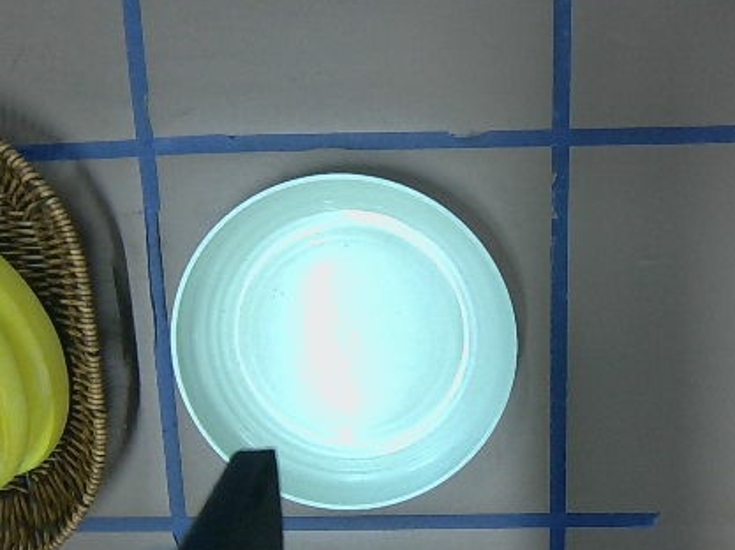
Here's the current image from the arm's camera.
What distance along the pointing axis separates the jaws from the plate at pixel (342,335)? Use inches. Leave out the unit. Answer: 13
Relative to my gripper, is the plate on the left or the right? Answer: left
